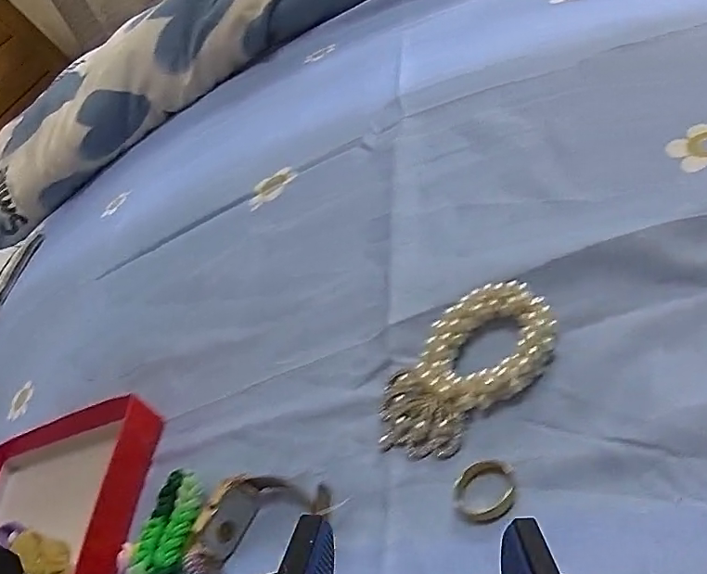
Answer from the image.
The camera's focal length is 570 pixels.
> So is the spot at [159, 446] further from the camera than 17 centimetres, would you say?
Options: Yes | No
Yes
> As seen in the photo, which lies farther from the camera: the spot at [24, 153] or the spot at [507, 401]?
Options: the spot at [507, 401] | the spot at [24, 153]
the spot at [24, 153]
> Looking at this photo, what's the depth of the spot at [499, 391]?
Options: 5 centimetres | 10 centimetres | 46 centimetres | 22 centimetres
22 centimetres
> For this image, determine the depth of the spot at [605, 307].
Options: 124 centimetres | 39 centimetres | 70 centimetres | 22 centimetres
22 centimetres
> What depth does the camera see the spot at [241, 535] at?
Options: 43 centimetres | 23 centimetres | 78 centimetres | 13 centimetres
23 centimetres
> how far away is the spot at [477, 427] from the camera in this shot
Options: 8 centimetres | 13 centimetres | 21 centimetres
21 centimetres
